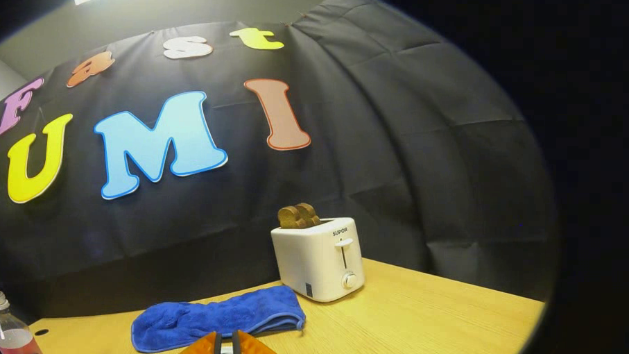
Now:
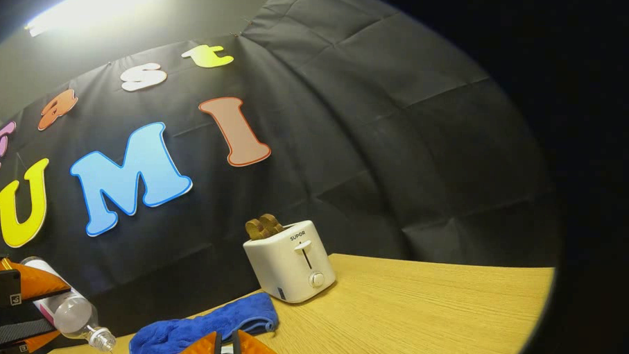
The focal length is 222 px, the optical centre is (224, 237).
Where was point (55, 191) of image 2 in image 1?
[74, 148]
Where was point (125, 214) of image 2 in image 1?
[148, 180]
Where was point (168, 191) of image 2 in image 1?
[199, 162]
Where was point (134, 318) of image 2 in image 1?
[137, 292]
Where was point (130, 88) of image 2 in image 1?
[172, 56]
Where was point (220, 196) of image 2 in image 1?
[252, 176]
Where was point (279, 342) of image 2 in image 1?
[307, 342]
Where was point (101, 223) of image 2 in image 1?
[119, 186]
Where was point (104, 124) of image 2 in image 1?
[139, 87]
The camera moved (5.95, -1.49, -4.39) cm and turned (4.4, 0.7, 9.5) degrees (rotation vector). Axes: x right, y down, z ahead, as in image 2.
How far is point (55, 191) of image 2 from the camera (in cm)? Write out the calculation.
Same point in image 1: (74, 148)
Lens distortion: too large to triangulate
Estimated depth ≈ 61.5 cm
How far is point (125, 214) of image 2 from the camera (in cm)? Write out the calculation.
Same point in image 1: (148, 180)
Lens distortion: too large to triangulate
Estimated depth ≈ 63.2 cm
